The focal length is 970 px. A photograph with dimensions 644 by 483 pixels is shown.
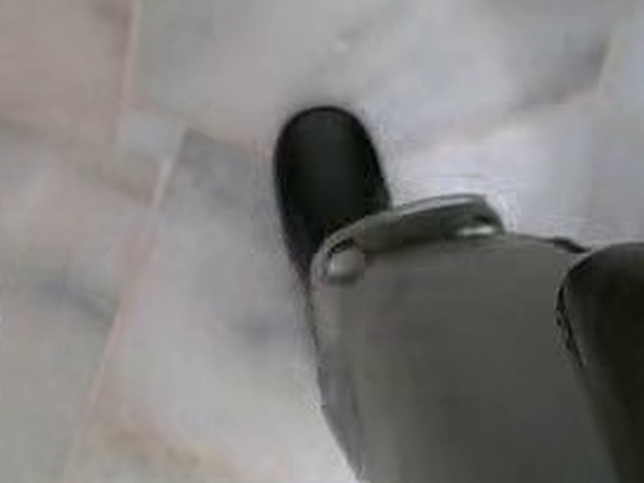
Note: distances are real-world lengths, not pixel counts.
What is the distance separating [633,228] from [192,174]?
286mm

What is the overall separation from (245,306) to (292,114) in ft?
0.420

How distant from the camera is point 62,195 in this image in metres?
0.606

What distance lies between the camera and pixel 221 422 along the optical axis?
24.80 inches

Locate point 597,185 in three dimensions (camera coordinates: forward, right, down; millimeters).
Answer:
(634, 175, -35)

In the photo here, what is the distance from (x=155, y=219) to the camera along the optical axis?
612mm

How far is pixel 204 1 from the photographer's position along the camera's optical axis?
602mm

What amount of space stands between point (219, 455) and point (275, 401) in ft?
0.173

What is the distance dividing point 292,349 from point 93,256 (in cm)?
14.3

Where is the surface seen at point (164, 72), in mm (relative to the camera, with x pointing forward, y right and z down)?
(604, -101, -108)

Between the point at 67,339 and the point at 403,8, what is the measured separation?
30.5 cm

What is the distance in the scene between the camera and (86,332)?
61.6cm

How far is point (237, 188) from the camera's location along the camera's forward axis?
2.017 ft

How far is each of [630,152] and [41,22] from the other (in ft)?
1.270

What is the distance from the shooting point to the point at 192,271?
0.617 metres

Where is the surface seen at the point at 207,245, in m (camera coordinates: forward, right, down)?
(0.617, -0.075, 0.003)

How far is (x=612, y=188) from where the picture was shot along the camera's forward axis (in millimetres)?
635

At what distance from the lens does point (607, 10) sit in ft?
2.044
